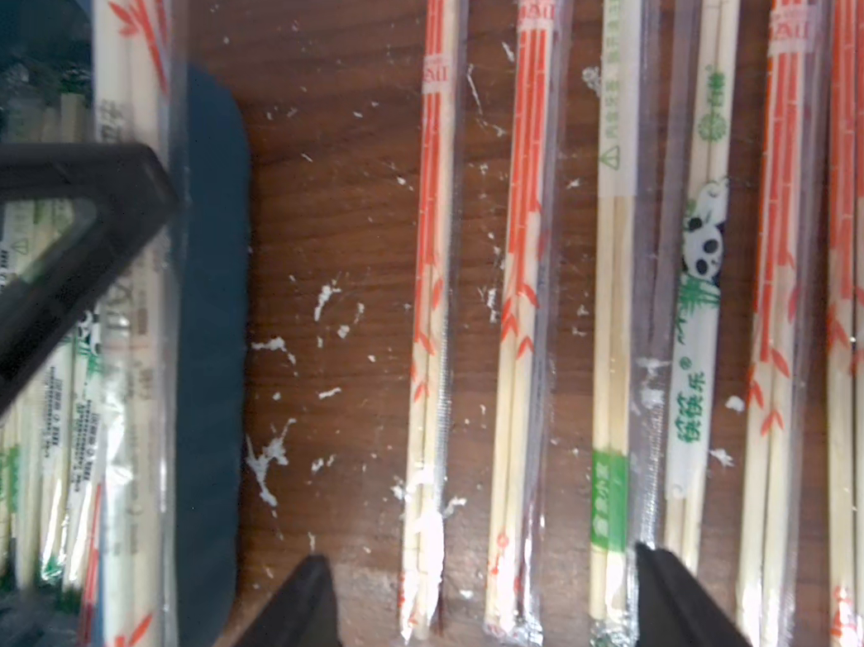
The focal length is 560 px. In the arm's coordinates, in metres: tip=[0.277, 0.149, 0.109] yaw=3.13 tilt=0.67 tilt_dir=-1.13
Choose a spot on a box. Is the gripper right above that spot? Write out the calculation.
Box: at (214, 252)
Where the gripper would land: (567, 478)
Offset right in the picture ≈ -0.123 m
Offset up in the picture ≈ 0.072 m
Picture right, in the arm's axes = (cos(yaw), sin(yaw)) = (cos(3.13), sin(3.13)) = (-1.000, 0.012)
Picture up, in the arm's axes = (-sin(yaw), cos(yaw)) = (-0.012, -1.000)
Move = offset right * picture right + offset up * picture up = -0.123 * (-1.000, 0.012) + 0.072 * (-0.012, -1.000) = (0.122, -0.073) m
Goal = tip + move = (0.277, 0.149) + (0.122, -0.073) = (0.399, 0.076) m
Length of the move = sqrt(0.122^2 + (-0.073)^2) = 0.142 m
Lined up (within 0.02 m)? 0.142 >= 0.02, so no
